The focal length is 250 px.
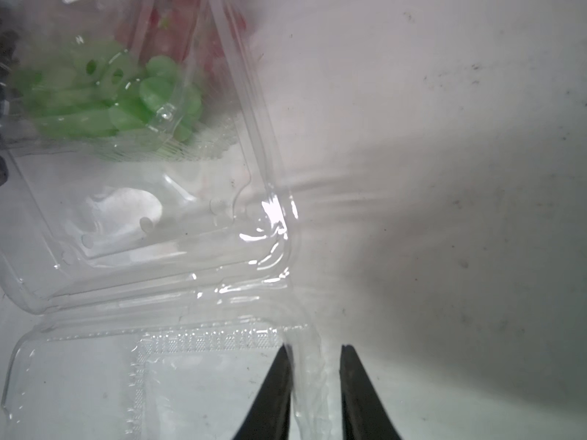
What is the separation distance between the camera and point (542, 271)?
0.330 ft

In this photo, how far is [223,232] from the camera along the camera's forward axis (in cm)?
17.5

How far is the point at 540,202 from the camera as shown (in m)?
0.105

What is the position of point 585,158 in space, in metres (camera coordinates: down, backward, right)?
(-0.026, -0.101, 0.133)

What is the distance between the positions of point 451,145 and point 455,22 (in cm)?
7.2

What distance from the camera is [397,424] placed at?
114 mm

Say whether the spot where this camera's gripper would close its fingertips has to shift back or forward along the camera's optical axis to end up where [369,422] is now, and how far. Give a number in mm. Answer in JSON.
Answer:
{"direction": "back", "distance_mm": 36}

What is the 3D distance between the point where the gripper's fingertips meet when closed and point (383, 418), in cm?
3.7

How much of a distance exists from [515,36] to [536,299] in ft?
0.416

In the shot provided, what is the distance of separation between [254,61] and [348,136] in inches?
4.01

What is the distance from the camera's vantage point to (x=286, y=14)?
0.189m

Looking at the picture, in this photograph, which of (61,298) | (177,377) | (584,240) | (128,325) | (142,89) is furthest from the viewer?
(61,298)

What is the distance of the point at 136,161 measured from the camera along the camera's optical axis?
0.736 ft

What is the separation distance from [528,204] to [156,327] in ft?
0.766

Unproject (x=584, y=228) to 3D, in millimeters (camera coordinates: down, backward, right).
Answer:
(3, -97, 128)

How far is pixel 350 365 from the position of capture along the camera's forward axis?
0.263 feet

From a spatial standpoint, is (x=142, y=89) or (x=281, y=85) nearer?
(x=142, y=89)

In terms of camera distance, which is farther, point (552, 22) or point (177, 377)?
point (177, 377)

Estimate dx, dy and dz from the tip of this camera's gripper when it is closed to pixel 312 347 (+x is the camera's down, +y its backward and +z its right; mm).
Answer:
(16, -42, 2)

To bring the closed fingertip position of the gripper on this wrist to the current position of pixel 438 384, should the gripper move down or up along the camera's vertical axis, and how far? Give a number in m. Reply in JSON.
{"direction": "down", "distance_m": 0.022}

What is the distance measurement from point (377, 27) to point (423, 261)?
0.464 ft

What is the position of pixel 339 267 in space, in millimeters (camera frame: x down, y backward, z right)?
(25, -138, 27)

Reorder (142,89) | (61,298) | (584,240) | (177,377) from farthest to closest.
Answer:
1. (61,298)
2. (177,377)
3. (142,89)
4. (584,240)

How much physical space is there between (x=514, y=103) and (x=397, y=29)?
81 mm

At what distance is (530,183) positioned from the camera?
108 mm

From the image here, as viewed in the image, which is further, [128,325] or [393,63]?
[128,325]

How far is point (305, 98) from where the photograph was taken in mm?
167
